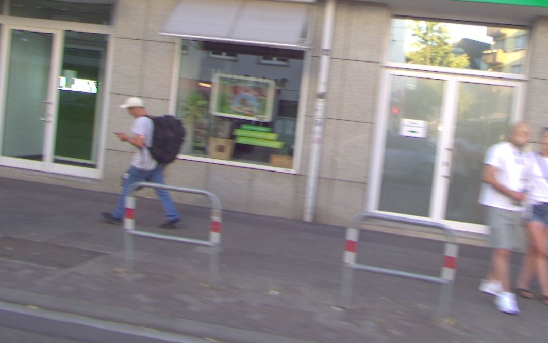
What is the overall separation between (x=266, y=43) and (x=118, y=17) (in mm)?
2754

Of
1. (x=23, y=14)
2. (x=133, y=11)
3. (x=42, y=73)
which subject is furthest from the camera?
(x=42, y=73)

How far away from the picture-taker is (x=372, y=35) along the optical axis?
24.0ft

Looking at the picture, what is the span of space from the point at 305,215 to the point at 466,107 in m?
2.91

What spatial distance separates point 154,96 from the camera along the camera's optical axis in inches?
327

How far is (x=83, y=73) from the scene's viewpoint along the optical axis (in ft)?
35.0

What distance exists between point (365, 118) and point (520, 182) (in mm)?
2937

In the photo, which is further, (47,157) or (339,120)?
(47,157)

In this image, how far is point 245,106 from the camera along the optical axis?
8.54m

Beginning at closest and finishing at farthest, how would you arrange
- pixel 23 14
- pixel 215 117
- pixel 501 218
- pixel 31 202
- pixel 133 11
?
pixel 501 218 → pixel 31 202 → pixel 133 11 → pixel 215 117 → pixel 23 14

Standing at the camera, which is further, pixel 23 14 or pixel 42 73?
pixel 42 73

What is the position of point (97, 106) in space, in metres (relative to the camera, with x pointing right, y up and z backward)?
(-3.47, 1.26, -10.65)

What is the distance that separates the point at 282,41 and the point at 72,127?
572 cm

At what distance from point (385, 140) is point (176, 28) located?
348 centimetres

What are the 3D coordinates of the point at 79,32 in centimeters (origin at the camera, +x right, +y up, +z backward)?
(-351, 244, -968)

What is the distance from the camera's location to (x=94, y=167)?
10454 millimetres

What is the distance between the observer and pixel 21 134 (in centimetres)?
1060

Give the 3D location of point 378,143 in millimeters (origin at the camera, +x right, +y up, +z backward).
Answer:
(1620, 404, -7721)

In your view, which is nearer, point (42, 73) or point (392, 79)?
point (392, 79)

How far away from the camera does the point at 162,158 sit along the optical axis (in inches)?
256

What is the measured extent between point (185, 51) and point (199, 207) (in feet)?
8.08

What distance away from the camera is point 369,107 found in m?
7.41

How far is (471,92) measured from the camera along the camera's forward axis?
736 cm
